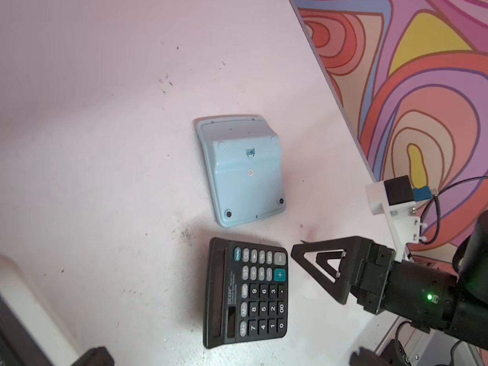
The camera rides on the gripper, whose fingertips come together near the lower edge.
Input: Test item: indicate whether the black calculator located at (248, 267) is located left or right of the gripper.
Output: right
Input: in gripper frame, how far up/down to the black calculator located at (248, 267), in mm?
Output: 127 down
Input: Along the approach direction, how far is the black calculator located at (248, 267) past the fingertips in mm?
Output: 220
